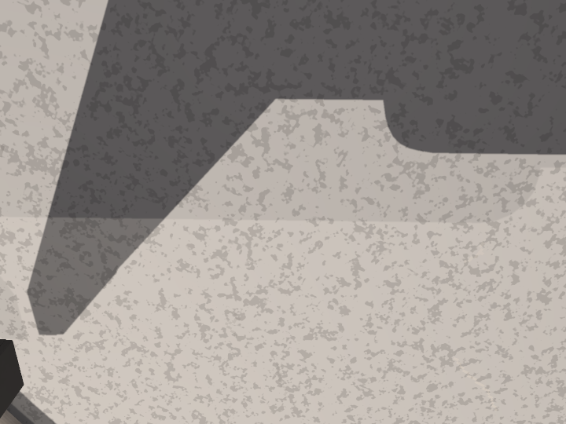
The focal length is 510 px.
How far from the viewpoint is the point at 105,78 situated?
0.072 m

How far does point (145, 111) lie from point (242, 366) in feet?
0.156

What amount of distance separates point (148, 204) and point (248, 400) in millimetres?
42

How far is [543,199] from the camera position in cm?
7.7

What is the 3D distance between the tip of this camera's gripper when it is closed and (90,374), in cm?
4.4

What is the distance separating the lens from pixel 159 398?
95 mm

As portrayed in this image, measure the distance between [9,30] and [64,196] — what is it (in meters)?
0.025

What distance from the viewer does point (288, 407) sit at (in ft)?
0.311

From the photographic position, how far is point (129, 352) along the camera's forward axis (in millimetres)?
91

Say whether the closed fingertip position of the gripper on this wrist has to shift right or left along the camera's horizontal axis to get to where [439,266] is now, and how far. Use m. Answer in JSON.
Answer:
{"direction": "right", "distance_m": 0.018}

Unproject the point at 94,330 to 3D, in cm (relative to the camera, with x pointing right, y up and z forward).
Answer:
(-3.3, -2.1, 9.0)

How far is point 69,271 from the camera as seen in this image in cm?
8.5

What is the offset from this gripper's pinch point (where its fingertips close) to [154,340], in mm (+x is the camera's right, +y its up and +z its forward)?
(-30, 1, 6)

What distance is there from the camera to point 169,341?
90mm

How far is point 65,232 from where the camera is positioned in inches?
3.23

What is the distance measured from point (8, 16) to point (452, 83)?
0.062m

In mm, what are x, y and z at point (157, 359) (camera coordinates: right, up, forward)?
(-22, -26, 91)

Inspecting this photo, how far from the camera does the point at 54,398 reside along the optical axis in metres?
0.096

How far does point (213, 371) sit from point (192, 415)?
0.012 m

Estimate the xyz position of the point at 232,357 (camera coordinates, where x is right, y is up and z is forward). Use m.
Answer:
(-0.009, -0.026, 0.091)
